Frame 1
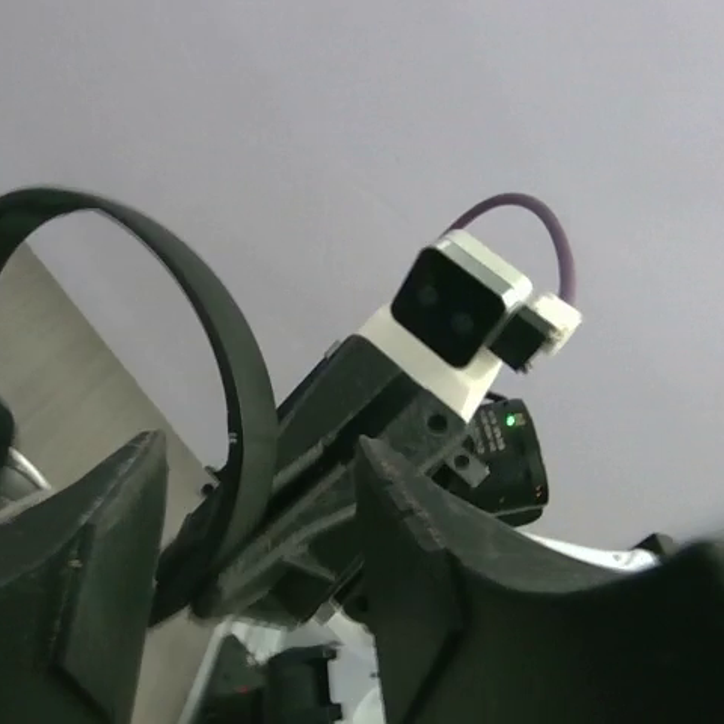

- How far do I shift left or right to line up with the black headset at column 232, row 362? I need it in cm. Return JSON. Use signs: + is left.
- {"left_cm": 0.7}
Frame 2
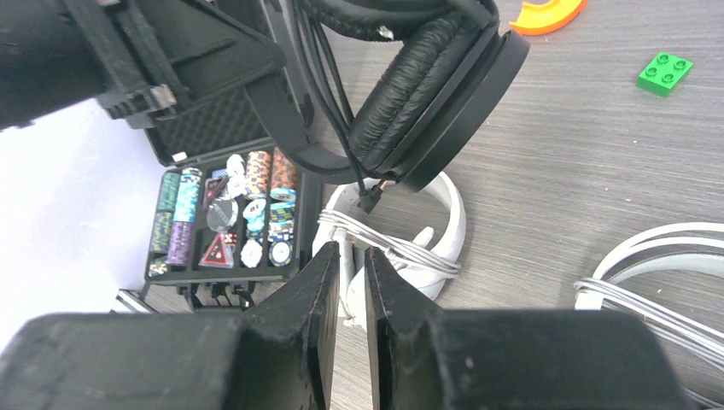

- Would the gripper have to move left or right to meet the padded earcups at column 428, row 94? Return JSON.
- {"answer": "right"}
